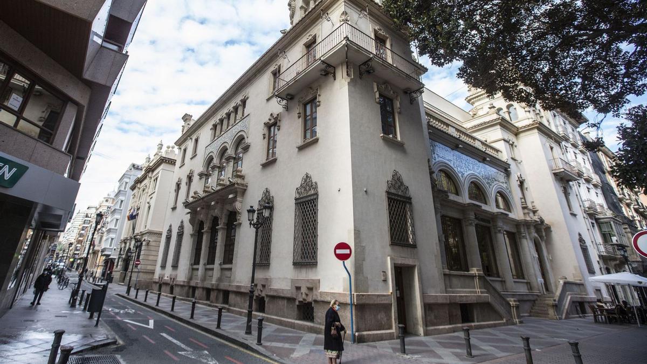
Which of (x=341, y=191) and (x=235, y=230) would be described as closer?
(x=341, y=191)

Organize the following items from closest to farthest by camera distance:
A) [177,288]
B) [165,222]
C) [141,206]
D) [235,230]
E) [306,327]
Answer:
[306,327], [235,230], [177,288], [165,222], [141,206]

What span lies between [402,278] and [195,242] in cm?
1593

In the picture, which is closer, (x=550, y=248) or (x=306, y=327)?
(x=306, y=327)

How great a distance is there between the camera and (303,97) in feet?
47.2

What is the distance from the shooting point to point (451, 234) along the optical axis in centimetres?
1708

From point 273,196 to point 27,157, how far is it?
8.74 m

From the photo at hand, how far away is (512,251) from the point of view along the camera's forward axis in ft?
70.4

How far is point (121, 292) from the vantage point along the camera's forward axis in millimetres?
26109

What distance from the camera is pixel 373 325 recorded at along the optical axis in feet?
31.0

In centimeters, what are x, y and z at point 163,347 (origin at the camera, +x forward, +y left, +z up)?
(802, 451, -465)

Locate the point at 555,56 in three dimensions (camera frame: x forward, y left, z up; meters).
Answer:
(10.78, -8.76, 4.72)

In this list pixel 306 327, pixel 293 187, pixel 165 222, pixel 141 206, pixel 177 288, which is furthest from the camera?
pixel 141 206

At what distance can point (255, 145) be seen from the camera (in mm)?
17344

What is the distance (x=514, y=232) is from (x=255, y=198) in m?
19.5

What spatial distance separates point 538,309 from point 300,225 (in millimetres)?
17706

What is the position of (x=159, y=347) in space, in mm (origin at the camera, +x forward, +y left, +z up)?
(8008, 4604, -4642)

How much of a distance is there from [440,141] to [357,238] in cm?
1166

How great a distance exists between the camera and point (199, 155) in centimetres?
2495

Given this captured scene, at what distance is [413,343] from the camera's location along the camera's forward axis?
9.19m

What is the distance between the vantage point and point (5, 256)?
26.3 feet

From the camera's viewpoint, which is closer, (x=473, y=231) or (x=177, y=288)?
(x=473, y=231)

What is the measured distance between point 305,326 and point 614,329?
16.0 meters
